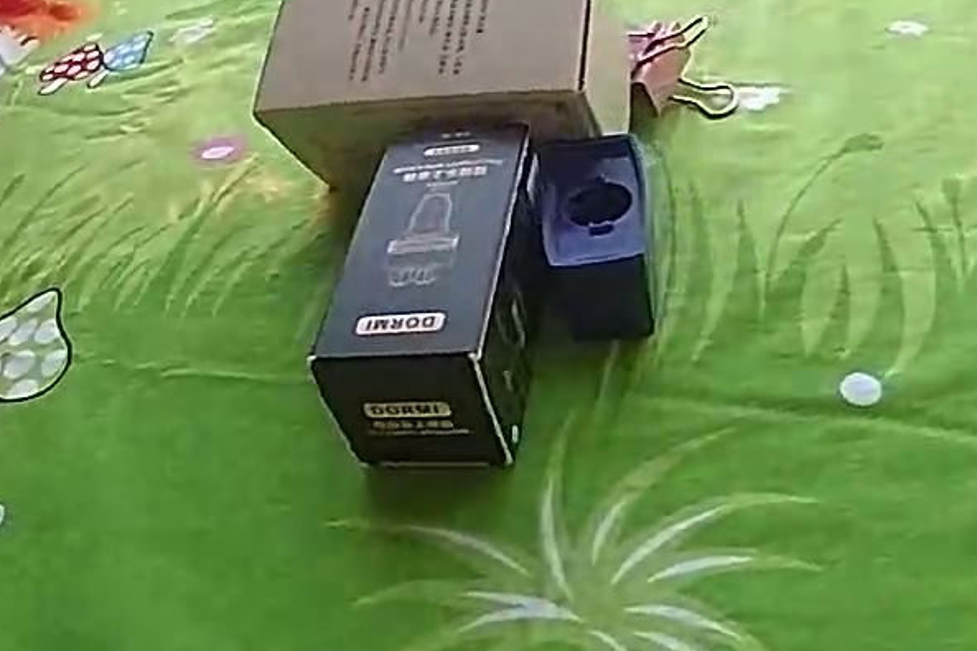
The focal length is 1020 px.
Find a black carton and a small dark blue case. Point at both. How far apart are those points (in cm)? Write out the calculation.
Black carton: at (437, 297), depth ≈ 21.7 cm
Small dark blue case: at (597, 239), depth ≈ 24.0 cm
Difference in the image plane ≈ 4.1 cm
Depth difference = 24.0 − 21.7 = 2.3 cm
Straight-line distance = √(difference in the image plane² + depth difference²) = √(4.1² + 2.3²) = 4.7 cm
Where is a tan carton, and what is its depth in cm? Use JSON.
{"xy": [445, 58], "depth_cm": 25.5}
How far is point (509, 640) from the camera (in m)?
0.209
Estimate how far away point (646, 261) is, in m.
0.232
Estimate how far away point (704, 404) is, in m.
0.234
